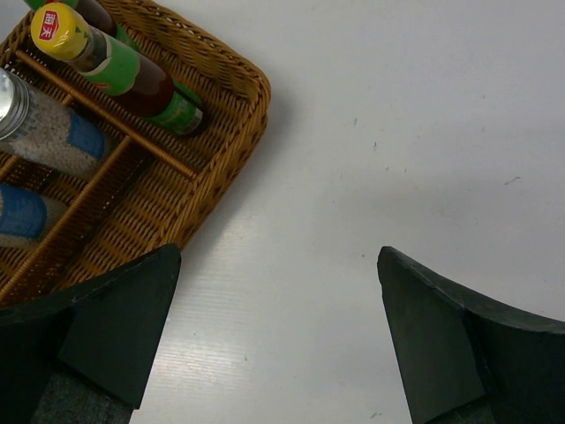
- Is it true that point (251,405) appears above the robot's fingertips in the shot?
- no
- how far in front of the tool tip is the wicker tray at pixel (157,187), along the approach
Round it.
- 19cm
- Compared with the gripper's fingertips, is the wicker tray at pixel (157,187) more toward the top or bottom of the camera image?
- top
